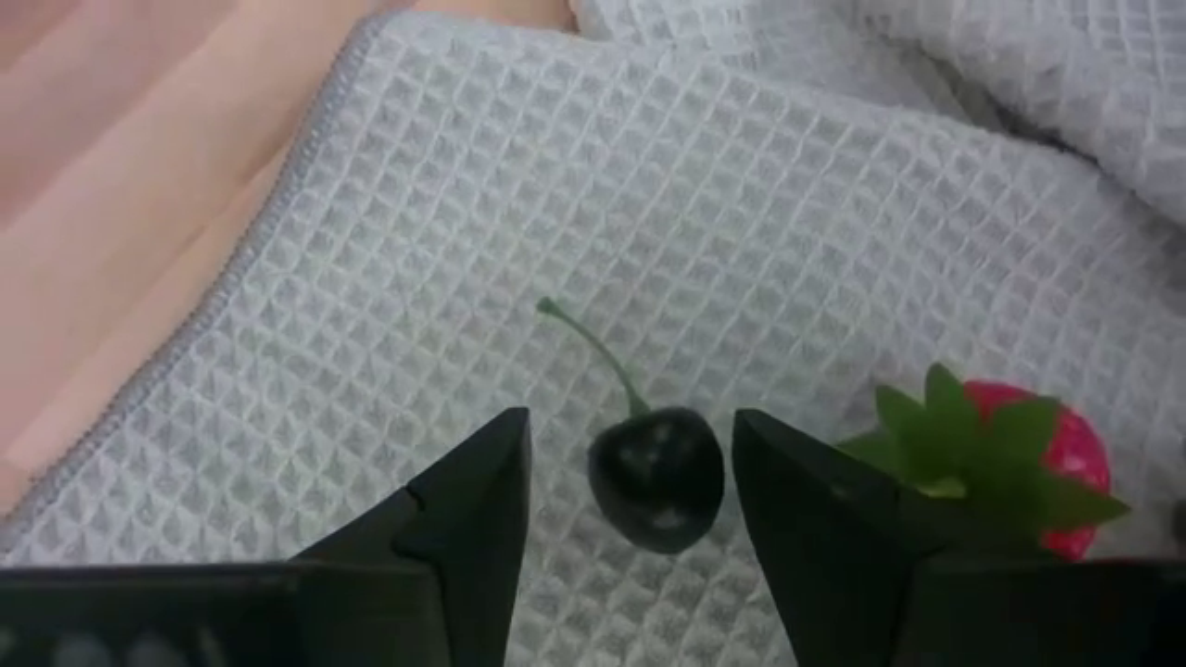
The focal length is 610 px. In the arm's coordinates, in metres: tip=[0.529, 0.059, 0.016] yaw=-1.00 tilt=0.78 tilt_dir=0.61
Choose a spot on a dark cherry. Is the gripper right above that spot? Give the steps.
Dark cherry: at (656, 477)
Spot straight below the gripper: (647, 432)
Offset right in the image ≈ 0.001 m
Offset up in the image ≈ -0.008 m
Image right, in the arm's axes = (cos(yaw), sin(yaw)) = (cos(-1.00), sin(-1.00)) = (0.540, -0.841)
Image up, in the arm's axes = (-sin(yaw), cos(yaw)) = (0.841, 0.540)
Move = offset right · image right + offset up · image up = 0.001 · (0.540, -0.841) + (-0.008) · (0.841, 0.540) = (-0.006, -0.005) m
New position = tip + move = (0.529, 0.059) + (-0.006, -0.005) = (0.523, 0.054) m
Distance to move = √((-0.006)² + (-0.005)²) = 0.008 m
Lined up (within 0.02 m)? 0.008 < 0.02, so yes
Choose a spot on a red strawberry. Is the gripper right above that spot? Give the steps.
Red strawberry: at (1010, 462)
Spot straight below the gripper: (647, 432)
Offset right in the image ≈ 0.057 m
Offset up in the image ≈ -0.008 m
Image right, in the arm's axes = (cos(yaw), sin(yaw)) = (cos(-1.00), sin(-1.00)) = (0.540, -0.841)
Image up, in the arm's axes = (-sin(yaw), cos(yaw)) = (0.841, 0.540)
Move = offset right · image right + offset up · image up = 0.057 · (0.540, -0.841) + (-0.008) · (0.841, 0.540) = (0.024, -0.052) m
New position = tip + move = (0.529, 0.059) + (0.024, -0.052) = (0.553, 0.007) m
Distance to move = √(0.024² + (-0.052)²) = 0.057 m
Lined up (within 0.02 m)? 0.057 ≥ 0.02, so no
